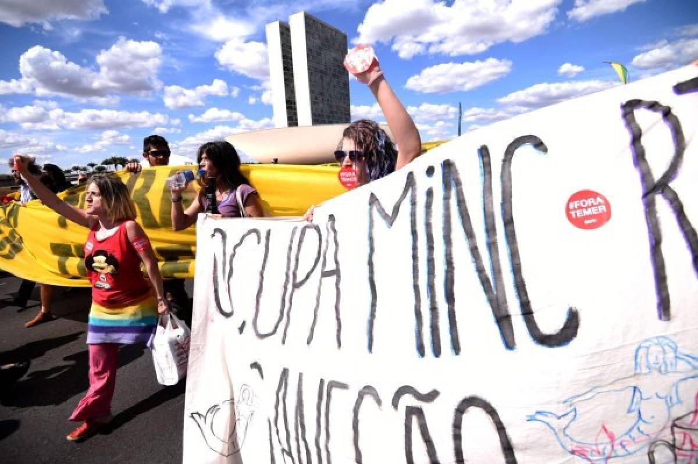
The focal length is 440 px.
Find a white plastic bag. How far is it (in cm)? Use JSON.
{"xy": [170, 349], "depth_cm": 248.6}
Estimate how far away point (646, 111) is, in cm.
144.7
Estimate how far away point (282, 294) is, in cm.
198.2
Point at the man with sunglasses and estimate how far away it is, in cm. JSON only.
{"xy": [170, 285], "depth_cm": 349.3}
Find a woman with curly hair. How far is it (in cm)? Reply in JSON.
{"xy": [369, 135], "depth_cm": 216.7}
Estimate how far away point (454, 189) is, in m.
1.631
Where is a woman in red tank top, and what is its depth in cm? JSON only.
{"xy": [110, 286], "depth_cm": 262.7}
